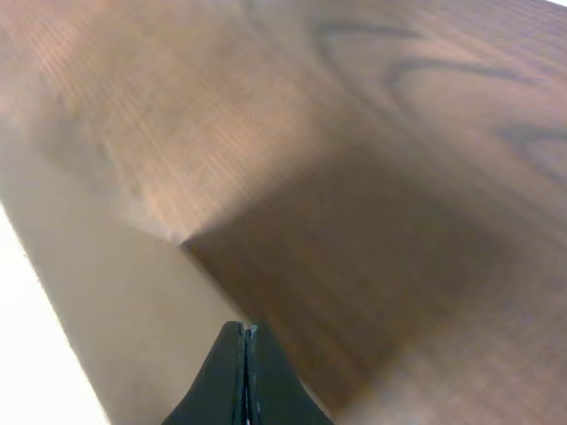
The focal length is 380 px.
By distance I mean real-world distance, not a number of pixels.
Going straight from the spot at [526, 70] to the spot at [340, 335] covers 24cm.
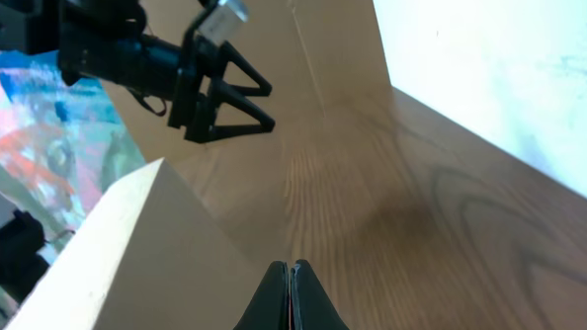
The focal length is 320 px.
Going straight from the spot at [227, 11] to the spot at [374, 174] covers 37cm.
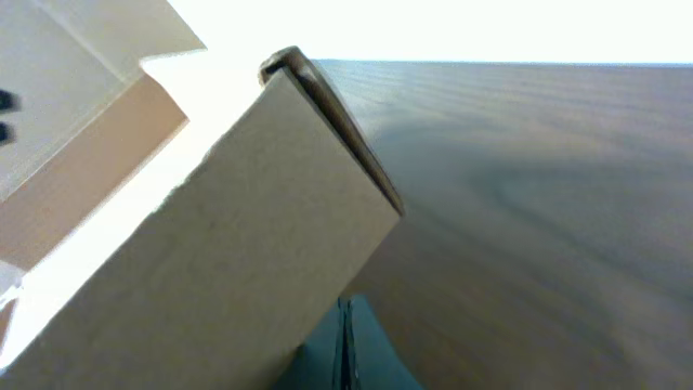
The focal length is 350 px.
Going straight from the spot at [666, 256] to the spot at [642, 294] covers 2cm.
